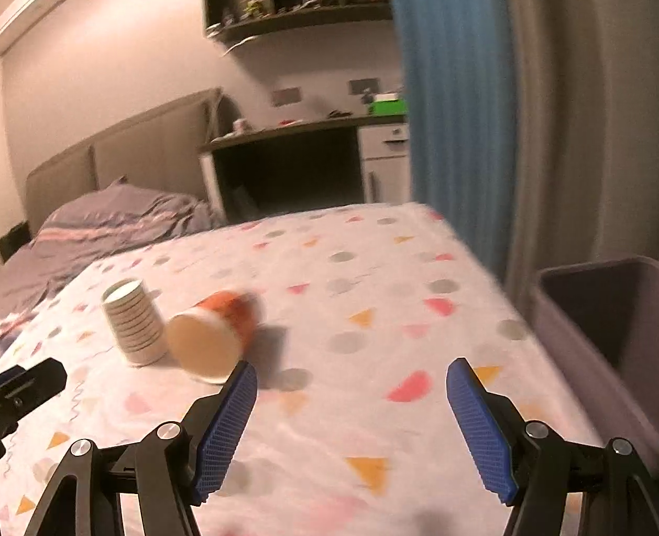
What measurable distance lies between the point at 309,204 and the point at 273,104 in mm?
692

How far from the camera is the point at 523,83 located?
379 mm

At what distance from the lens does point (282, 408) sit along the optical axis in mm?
232

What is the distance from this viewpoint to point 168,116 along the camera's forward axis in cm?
155.1

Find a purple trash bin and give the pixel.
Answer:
(646,351)

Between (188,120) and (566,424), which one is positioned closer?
(566,424)

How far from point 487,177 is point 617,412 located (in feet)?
1.76

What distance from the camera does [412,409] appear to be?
21.4 cm

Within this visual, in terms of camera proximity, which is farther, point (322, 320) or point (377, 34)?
point (377, 34)

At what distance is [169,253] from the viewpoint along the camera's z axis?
58.0 centimetres

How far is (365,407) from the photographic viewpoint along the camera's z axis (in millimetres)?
223

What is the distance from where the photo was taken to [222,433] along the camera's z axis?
0.08 metres

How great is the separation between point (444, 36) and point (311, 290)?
2.548 ft

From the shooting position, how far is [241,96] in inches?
67.32

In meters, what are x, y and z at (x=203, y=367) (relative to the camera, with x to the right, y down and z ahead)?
(-0.112, 0.085, 0.261)

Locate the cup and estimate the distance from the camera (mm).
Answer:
(212,333), 242 mm

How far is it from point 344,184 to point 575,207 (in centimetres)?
122.6

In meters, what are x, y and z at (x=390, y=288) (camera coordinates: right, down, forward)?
(0.069, 0.023, 0.364)

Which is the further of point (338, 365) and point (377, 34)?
point (377, 34)
